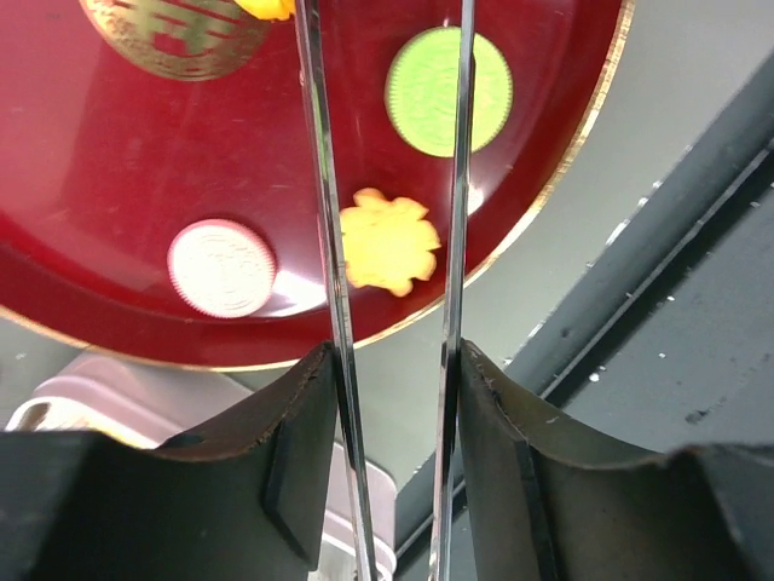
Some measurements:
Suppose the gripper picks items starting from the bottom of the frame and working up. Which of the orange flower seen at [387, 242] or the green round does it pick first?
the orange flower

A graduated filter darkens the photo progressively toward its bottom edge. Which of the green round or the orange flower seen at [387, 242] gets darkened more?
the orange flower

